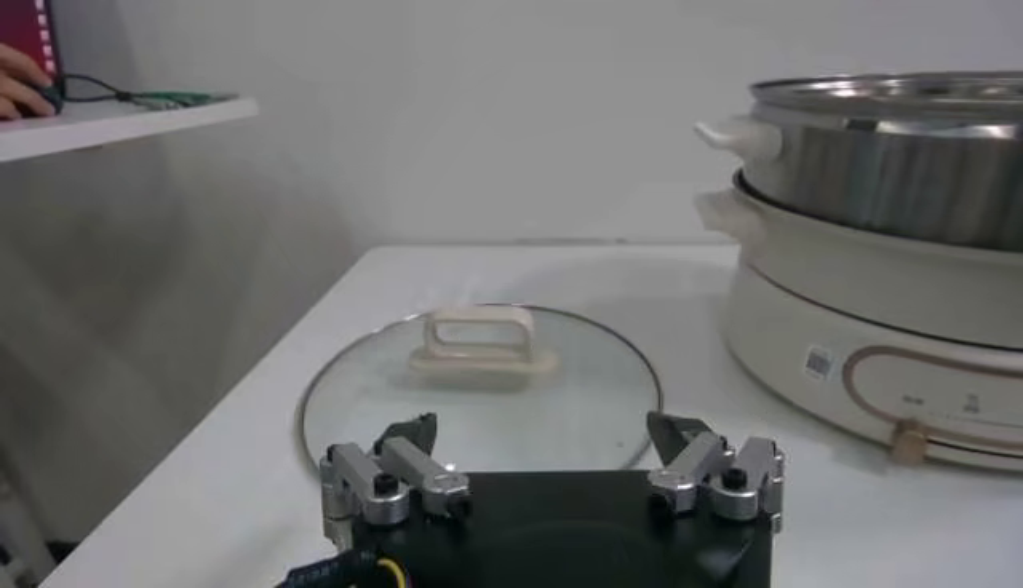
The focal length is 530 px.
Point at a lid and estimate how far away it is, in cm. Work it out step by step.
Position in the image: (537, 387)
Endpoints: (310, 388), (659, 388)
Size in the image = 659 - 310 = 349 px
True size ~ 28.4 cm
Depth = focal length * true size / size in the image = 530 * 28.4 / 349 = 43.1 cm
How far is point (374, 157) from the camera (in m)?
0.715
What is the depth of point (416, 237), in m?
0.757
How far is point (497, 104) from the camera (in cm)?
67.2
